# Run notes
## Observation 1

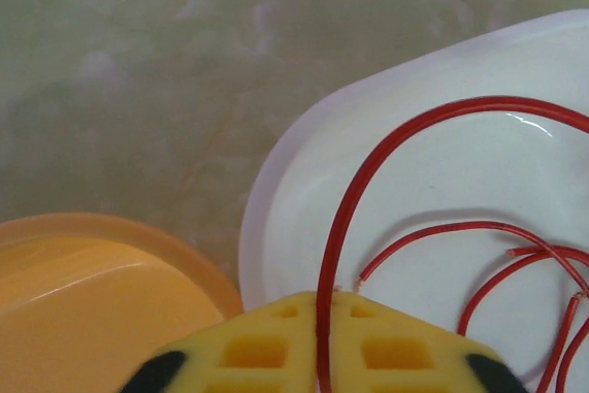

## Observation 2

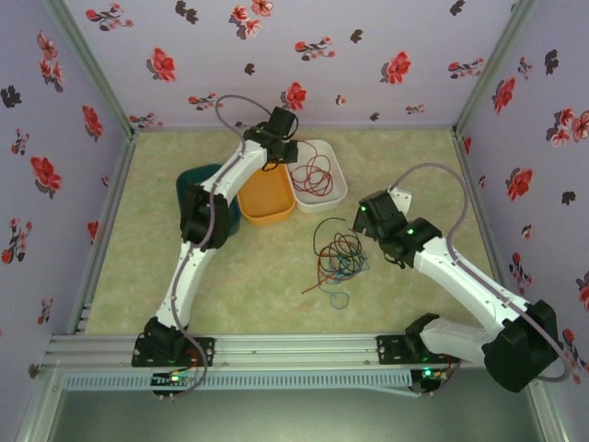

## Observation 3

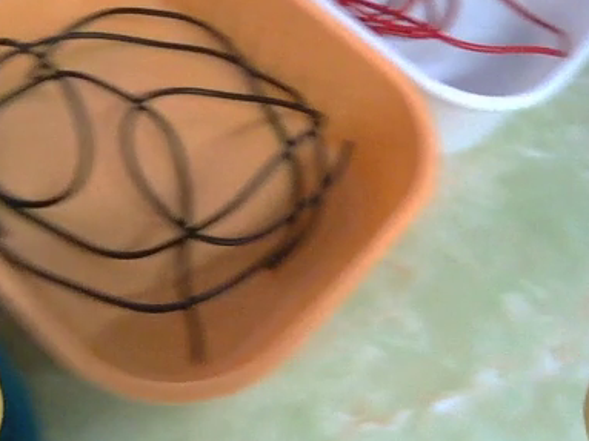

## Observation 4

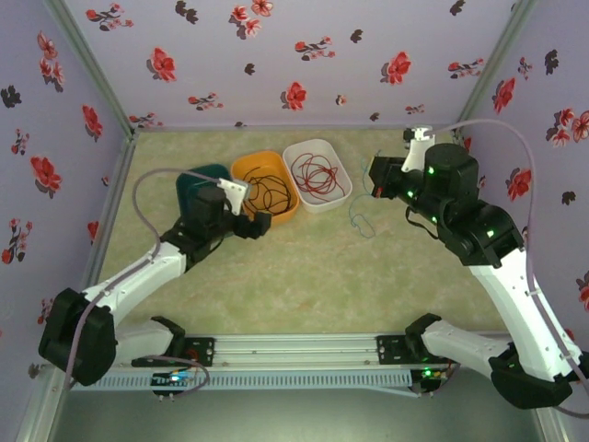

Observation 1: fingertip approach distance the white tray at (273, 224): 1.3 cm
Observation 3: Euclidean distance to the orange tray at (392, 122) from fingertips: 16.2 cm
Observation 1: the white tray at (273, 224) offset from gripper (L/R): left: 1.3 cm
